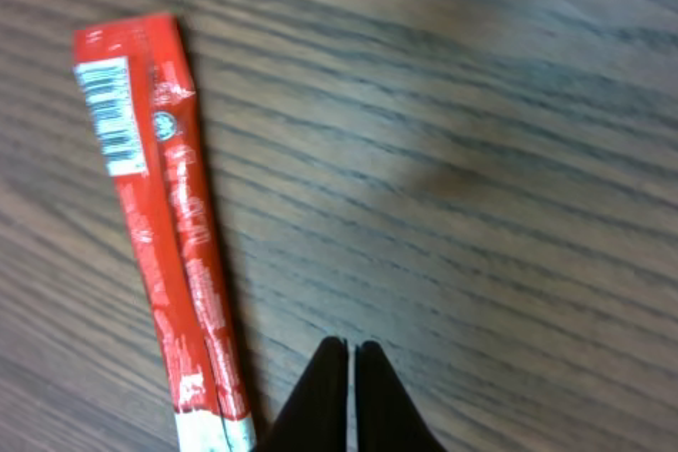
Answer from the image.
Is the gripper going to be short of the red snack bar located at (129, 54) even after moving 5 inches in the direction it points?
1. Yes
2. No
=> 2
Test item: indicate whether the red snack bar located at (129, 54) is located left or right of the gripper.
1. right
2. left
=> 2
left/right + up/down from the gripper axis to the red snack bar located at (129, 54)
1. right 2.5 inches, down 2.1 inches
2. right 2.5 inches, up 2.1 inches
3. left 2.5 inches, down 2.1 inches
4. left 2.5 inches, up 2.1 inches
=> 4
